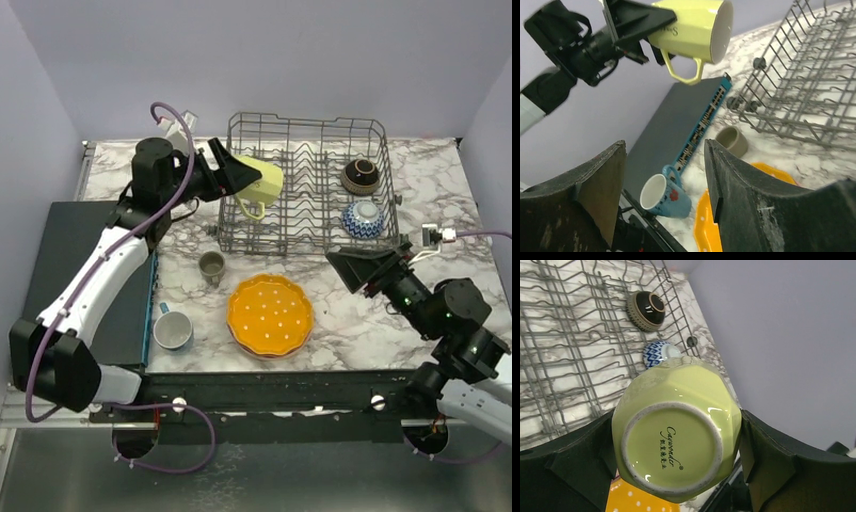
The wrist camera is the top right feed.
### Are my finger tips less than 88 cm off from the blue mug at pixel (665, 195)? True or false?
True

